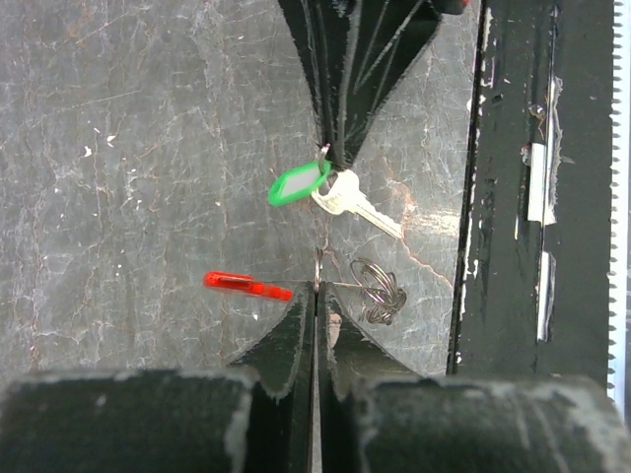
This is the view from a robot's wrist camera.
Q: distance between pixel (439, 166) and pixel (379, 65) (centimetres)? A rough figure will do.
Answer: 19 centimetres.
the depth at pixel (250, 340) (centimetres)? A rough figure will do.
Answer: 36 centimetres.
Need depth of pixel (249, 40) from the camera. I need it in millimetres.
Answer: 413 millimetres.
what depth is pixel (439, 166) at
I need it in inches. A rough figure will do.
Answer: 15 inches.
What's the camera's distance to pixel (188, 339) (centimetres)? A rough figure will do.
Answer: 36 centimetres.
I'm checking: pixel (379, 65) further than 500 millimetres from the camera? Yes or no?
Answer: No.
